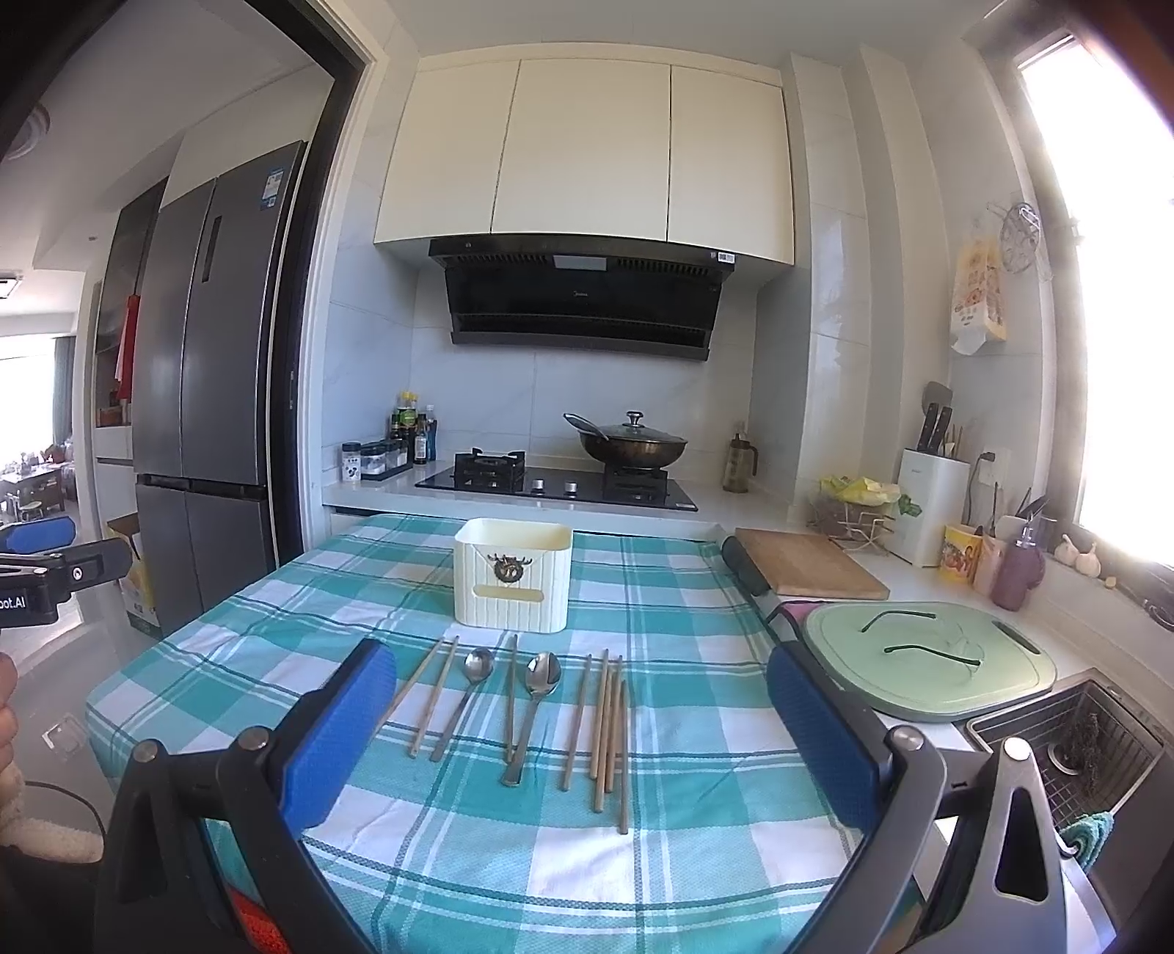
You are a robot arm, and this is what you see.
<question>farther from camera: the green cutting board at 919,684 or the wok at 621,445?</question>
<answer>the wok</answer>
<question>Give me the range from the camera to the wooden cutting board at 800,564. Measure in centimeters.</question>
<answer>70.9 centimeters</answer>
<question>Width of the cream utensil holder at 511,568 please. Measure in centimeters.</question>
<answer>15.5 centimeters</answer>
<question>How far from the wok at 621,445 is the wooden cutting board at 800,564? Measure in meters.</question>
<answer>0.603 meters</answer>
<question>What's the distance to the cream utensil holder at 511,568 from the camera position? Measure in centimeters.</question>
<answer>58.0 centimeters</answer>
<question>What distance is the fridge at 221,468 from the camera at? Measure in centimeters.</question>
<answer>102.1 centimeters</answer>
